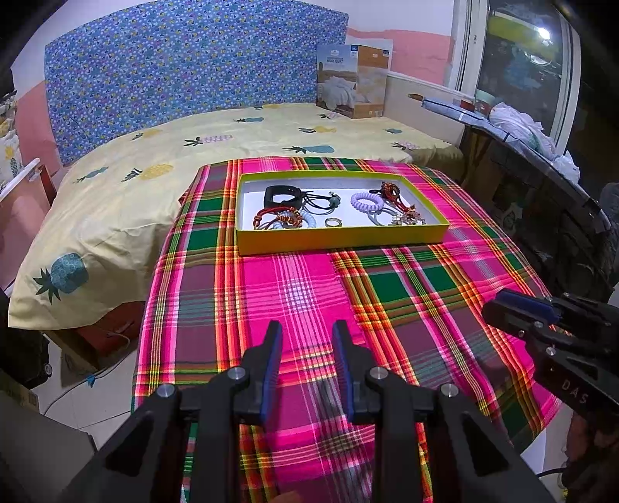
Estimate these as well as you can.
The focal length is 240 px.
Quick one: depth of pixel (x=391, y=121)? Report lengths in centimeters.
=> Approx. 131.3 centimeters
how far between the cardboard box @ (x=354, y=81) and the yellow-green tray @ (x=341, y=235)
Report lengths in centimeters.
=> Approx. 138.0 centimeters
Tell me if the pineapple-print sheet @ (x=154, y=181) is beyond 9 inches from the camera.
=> Yes
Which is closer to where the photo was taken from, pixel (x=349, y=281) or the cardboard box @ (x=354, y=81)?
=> Pixel (x=349, y=281)
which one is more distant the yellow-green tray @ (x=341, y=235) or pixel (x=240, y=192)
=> Pixel (x=240, y=192)
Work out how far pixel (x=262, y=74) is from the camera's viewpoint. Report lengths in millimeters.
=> Approx. 1102 millimeters
